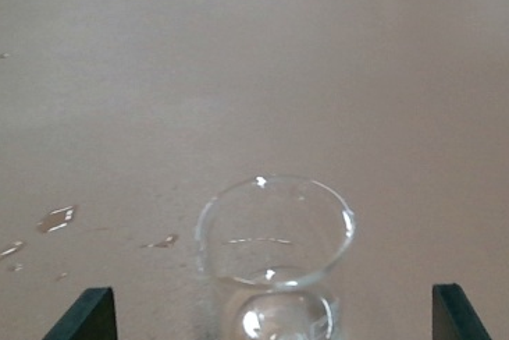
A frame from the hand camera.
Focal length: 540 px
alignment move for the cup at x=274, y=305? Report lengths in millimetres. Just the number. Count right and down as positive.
-3, 28
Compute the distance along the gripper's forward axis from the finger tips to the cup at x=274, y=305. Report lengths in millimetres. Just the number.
44
